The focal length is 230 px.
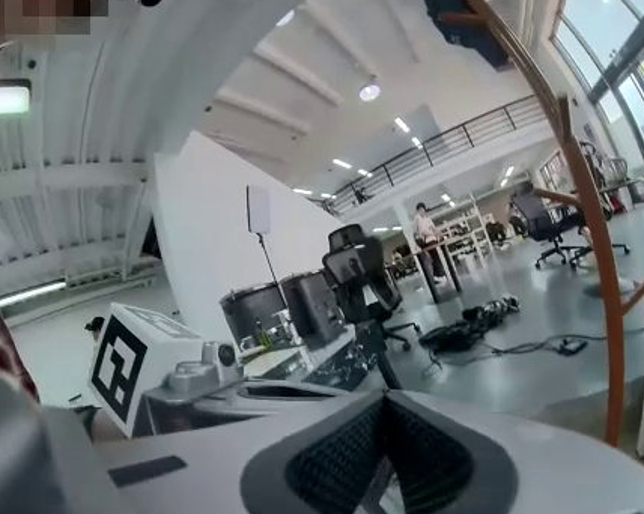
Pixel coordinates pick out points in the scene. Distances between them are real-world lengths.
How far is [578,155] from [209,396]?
552 millimetres

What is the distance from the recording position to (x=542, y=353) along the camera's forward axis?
2.508ft

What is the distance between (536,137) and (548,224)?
438.5 cm

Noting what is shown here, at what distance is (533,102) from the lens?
3.814 meters

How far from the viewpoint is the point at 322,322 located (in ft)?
9.394

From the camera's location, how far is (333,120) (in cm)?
610.6

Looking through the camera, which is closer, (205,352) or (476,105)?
(205,352)

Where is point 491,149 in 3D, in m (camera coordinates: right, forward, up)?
(4.254, 4.717, 3.046)

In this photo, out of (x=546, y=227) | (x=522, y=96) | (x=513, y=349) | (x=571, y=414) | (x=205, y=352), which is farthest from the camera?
(x=522, y=96)

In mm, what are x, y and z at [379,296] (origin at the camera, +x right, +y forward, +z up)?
(486, 1875, -339)

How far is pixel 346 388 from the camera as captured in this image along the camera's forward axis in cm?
66.8

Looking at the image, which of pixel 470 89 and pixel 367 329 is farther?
pixel 470 89

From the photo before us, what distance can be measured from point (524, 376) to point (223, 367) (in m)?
1.261

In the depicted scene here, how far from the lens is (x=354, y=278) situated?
1.945 meters

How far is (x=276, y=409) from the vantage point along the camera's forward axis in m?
0.120

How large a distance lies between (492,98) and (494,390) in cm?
737.1

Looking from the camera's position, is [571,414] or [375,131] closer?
[571,414]

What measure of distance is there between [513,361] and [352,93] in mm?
6799

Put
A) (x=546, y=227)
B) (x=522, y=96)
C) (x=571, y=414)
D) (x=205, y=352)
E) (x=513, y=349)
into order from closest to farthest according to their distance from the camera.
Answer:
1. (x=205, y=352)
2. (x=571, y=414)
3. (x=513, y=349)
4. (x=546, y=227)
5. (x=522, y=96)

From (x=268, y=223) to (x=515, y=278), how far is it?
2.877 m

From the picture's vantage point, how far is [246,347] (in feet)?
4.783

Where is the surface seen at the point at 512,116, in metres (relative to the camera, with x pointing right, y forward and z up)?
(4.693, 4.232, 3.996)

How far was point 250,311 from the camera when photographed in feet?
7.469
